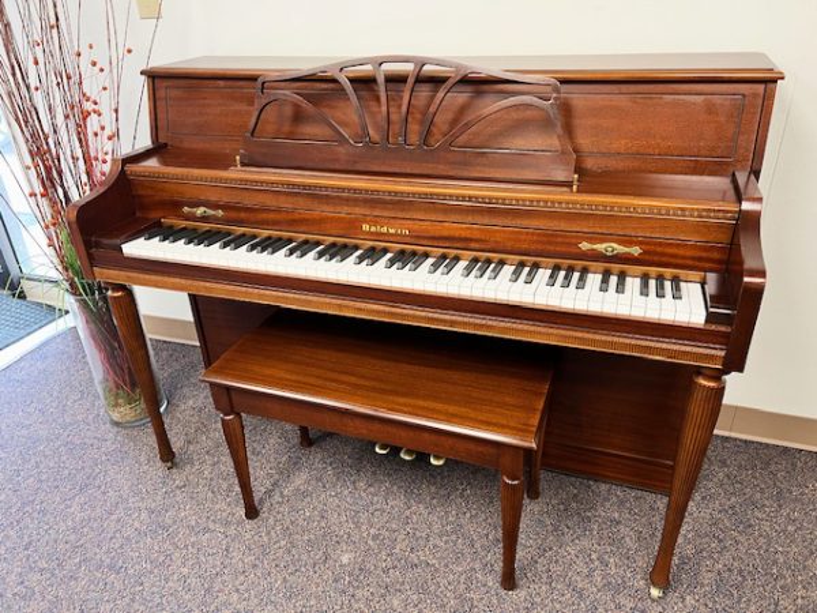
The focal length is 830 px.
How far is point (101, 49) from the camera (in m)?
2.459
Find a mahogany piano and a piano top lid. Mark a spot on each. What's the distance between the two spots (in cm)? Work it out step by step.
Mahogany piano: at (469, 228), depth ≈ 174.8 cm
Piano top lid: at (518, 64), depth ≈ 189.8 cm
Gap across the image ≈ 40.9 cm
Depth gap = 189.8 - 174.8 = 15.0 cm
Straight-line distance = sqrt(gap across the image^2 + depth gap^2) = sqrt(40.9^2 + 15.0^2) = 43.6 cm
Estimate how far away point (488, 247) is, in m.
1.750
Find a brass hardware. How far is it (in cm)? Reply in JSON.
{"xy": [610, 248], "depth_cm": 165.8}
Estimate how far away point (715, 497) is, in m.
2.083
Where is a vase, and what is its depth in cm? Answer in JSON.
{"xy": [109, 360], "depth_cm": 237.4}
